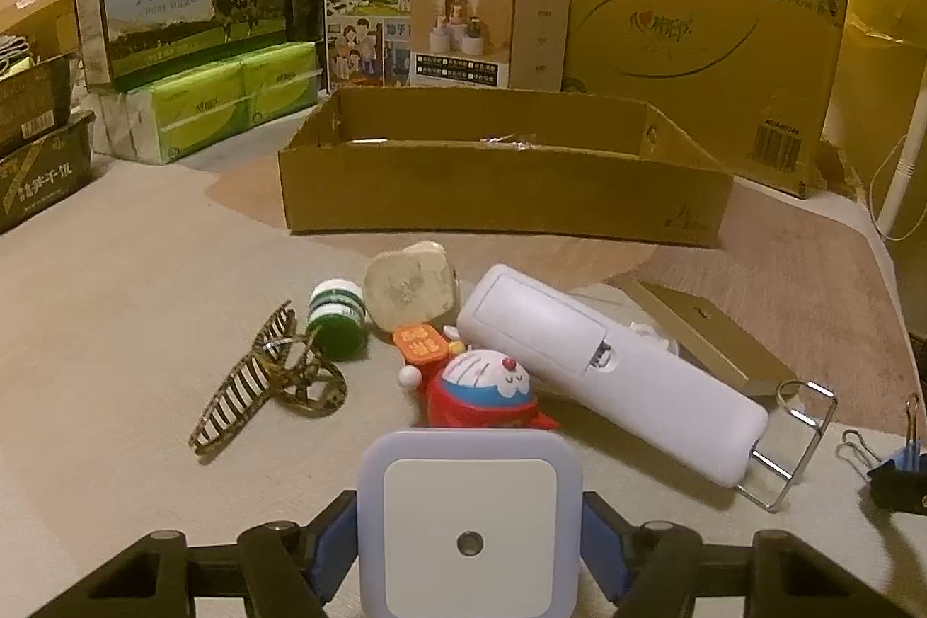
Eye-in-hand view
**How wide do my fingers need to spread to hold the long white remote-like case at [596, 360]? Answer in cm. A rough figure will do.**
4

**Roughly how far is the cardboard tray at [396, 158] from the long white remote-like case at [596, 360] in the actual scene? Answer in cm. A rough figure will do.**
21

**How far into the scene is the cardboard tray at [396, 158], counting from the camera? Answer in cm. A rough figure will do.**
33

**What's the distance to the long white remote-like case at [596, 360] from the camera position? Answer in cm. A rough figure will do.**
22

